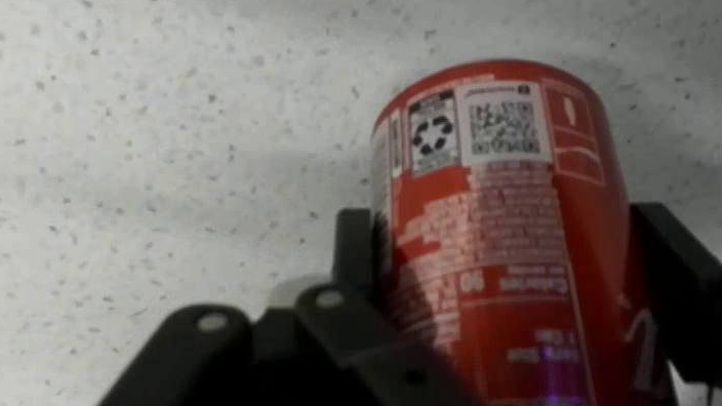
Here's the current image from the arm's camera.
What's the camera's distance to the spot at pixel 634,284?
Around 14.4 cm.
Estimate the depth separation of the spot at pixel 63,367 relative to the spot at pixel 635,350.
Around 13.0 cm, I think.
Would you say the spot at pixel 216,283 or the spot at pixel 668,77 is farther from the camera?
The spot at pixel 216,283 is farther.
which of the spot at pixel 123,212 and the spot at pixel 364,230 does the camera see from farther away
The spot at pixel 123,212 is farther.
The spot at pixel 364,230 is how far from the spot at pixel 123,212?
I get 9.9 cm.
